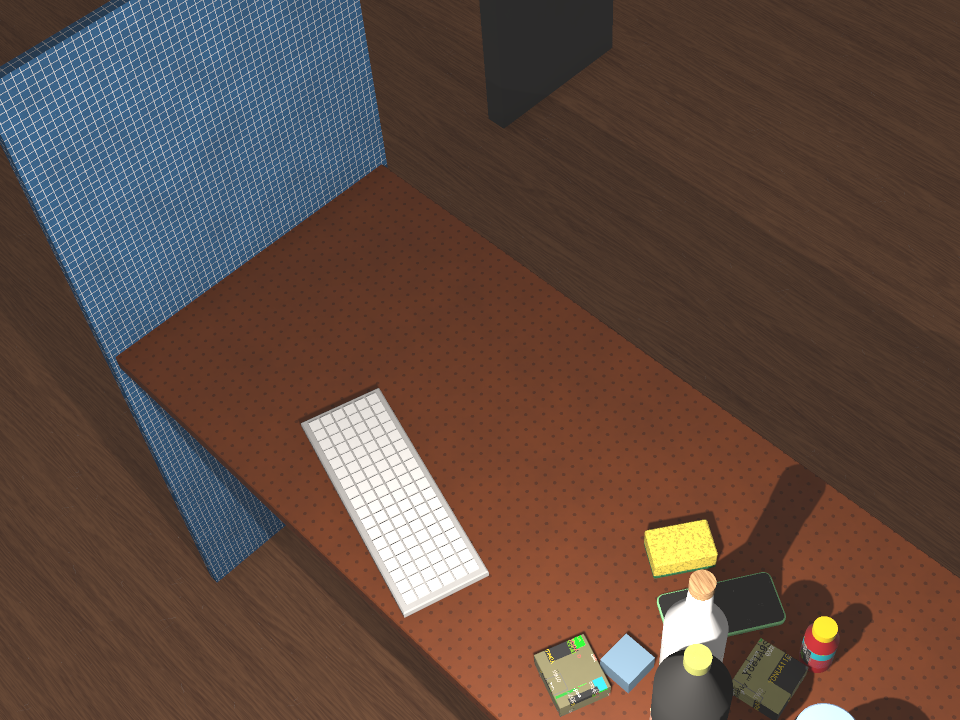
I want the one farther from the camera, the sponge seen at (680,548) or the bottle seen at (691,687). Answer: The sponge.
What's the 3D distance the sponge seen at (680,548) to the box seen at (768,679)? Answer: ~21 cm.
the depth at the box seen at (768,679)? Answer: ~169 cm.
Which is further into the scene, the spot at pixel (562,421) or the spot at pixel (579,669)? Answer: The spot at pixel (562,421).
